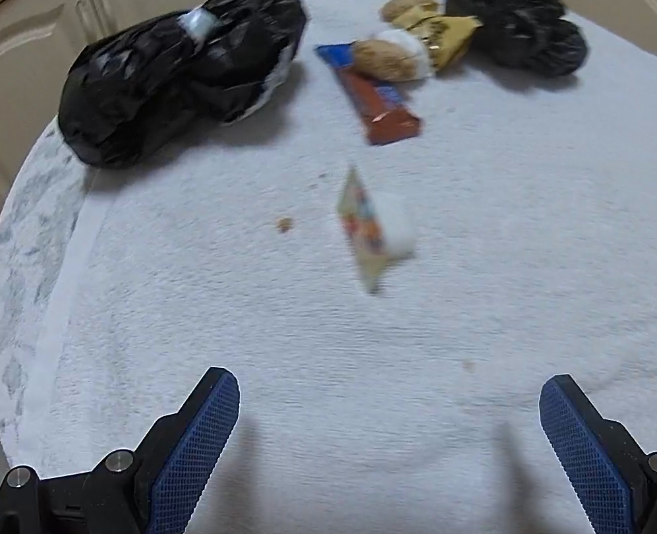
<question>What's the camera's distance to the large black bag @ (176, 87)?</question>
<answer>It's about 7.5 inches away.</answer>
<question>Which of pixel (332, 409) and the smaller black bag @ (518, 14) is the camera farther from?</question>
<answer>The smaller black bag @ (518, 14) is more distant.</answer>
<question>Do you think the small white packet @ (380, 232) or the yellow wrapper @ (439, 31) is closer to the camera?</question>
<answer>The small white packet is nearer.</answer>
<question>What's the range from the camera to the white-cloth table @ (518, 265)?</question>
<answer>Around 7.0 inches.</answer>
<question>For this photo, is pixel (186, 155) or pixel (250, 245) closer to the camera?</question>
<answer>The closer one is pixel (250, 245).</answer>
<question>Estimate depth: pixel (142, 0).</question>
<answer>Maybe 25.0 inches.</answer>
